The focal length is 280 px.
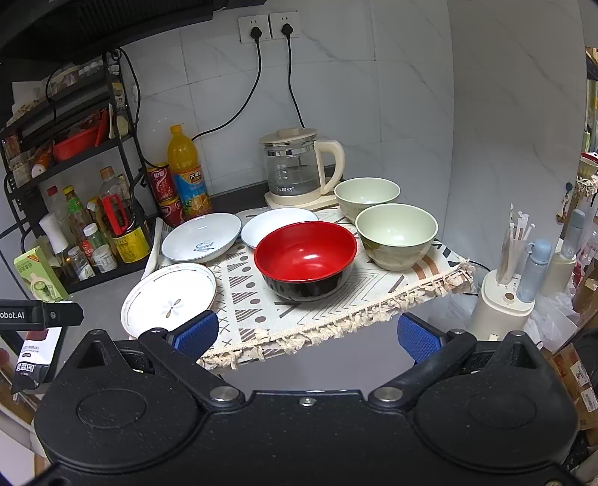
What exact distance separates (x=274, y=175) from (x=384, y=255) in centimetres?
35.7

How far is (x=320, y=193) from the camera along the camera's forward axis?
0.71m

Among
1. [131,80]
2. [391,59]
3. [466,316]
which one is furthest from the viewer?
[466,316]

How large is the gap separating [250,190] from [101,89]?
0.55 metres

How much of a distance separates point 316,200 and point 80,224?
62.6 centimetres

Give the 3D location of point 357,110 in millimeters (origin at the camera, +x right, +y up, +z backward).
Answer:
(161, 437, -812)

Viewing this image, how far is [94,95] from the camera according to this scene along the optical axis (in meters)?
0.49

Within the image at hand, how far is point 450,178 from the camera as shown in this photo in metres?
1.11

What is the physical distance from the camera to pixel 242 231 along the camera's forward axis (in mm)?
601

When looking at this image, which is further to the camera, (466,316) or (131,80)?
(466,316)

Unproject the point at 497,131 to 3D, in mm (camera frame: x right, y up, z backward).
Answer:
(695, 418, -777)

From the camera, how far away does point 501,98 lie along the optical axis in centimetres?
70.0

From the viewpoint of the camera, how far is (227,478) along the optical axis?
0.105 feet

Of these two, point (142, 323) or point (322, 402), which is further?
point (142, 323)

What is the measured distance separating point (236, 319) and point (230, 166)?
499mm

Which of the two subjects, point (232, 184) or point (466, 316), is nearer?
point (232, 184)

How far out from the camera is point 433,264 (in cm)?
48.9

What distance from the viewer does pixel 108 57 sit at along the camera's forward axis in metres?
0.43

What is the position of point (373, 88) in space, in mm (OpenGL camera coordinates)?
(216, 515, -789)

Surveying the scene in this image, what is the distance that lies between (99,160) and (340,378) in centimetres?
86.3

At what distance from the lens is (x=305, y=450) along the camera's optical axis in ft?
0.13

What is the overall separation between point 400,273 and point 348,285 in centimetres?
9.9

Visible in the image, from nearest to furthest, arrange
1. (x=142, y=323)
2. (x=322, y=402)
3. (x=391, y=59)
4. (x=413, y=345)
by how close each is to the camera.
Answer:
(x=322, y=402) → (x=413, y=345) → (x=142, y=323) → (x=391, y=59)
